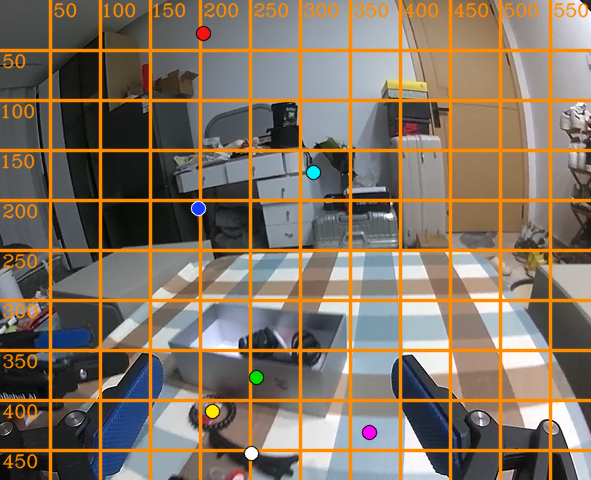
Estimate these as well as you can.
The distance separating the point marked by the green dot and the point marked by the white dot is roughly 0.08 m.
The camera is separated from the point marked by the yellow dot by 0.25 m.
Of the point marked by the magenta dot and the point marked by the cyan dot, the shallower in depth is the point marked by the magenta dot.
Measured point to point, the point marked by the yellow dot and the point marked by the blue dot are 2.07 m apart.
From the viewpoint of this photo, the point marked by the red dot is 1.99 m away.
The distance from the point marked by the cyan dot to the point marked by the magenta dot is 1.82 m.
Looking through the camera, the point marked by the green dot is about 0.25 m away.
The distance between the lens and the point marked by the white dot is 0.19 m.
